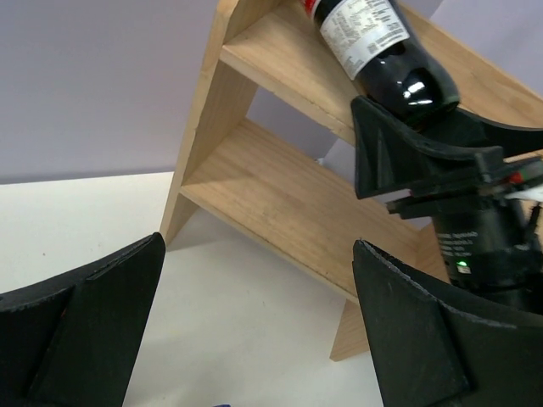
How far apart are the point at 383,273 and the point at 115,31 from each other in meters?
0.469

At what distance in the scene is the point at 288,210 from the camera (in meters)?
0.497

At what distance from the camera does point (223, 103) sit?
40.4 centimetres

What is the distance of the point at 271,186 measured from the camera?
20.06 inches

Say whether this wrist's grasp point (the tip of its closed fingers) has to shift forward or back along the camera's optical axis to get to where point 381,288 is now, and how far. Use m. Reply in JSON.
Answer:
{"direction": "back", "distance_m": 0.038}

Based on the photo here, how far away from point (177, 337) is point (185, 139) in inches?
13.18

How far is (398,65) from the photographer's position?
238mm

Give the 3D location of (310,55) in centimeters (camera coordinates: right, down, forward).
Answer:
(4.1, -15.3, 33.6)

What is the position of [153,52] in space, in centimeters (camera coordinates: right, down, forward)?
(-16.7, -21.9, 47.0)

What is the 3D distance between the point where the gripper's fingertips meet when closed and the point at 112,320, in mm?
66

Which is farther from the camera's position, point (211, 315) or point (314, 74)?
point (211, 315)

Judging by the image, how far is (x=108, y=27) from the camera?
0.419 meters

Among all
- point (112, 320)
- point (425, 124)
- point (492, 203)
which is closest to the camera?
point (112, 320)

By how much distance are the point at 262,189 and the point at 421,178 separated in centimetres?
31.0

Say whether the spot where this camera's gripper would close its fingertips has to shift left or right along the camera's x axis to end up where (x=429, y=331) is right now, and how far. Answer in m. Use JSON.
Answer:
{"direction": "right", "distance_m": 0.043}

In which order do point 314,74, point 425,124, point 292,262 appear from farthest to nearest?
1. point 292,262
2. point 314,74
3. point 425,124

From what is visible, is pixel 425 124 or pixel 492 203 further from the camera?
pixel 425 124

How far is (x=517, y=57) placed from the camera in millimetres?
520

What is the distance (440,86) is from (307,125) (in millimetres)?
578

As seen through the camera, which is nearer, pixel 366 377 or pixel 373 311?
pixel 373 311

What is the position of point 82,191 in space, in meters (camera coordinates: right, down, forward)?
(-0.349, -0.027, 0.614)

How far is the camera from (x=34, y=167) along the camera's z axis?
56.2cm

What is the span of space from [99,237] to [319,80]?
47.0cm

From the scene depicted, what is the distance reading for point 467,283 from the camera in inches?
8.85

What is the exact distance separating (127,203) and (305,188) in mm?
345

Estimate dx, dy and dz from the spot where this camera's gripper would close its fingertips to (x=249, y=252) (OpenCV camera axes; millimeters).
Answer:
(-36, 78, 533)

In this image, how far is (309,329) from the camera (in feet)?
2.092
